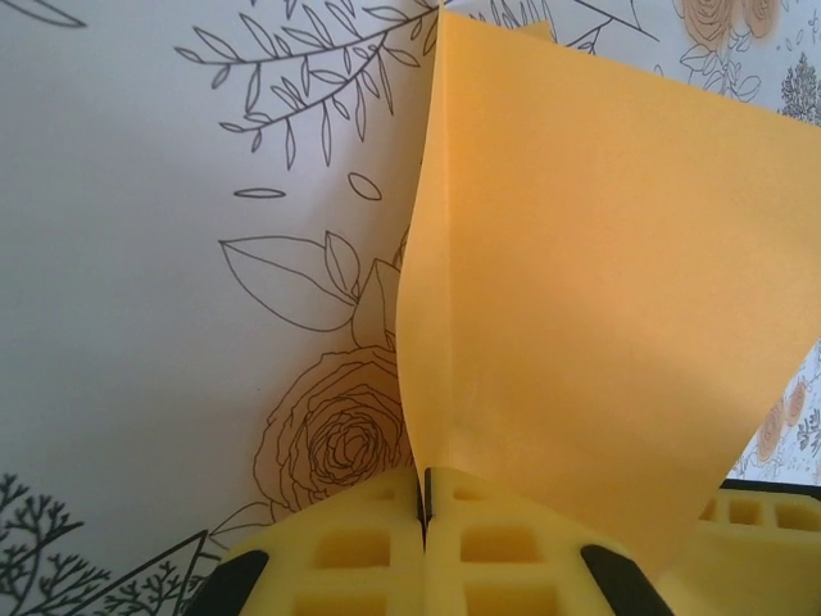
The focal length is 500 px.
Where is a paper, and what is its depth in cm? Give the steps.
Position in the image: (611, 282)
Endpoints: (409, 246), (795, 369)
Span in the image = √((795 - 409)² + (369 - 246)²) = 405 px
Actual span ≈ 7.8 cm
Depth = focal length × actual span / span in the image = 500 × 7.8 / 405 = 9.6 cm
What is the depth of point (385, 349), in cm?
9.6
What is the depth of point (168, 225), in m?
0.069
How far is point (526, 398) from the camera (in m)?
0.105
